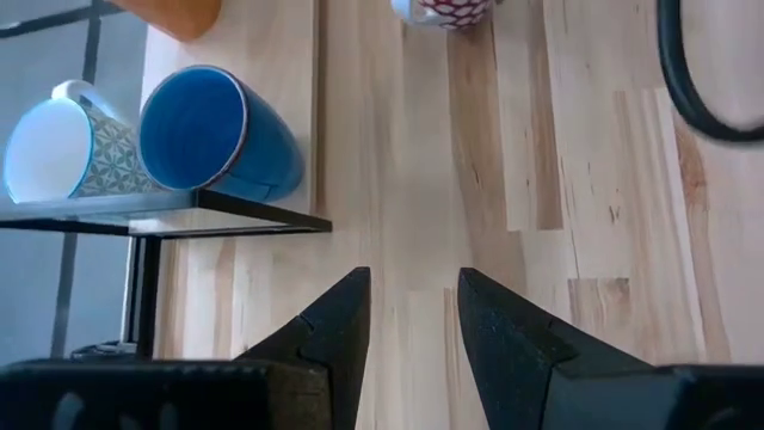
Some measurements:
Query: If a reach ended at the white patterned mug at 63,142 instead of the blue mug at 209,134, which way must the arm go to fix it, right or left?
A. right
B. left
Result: A. right
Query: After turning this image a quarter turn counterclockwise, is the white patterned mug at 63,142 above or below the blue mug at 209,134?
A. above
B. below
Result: B. below
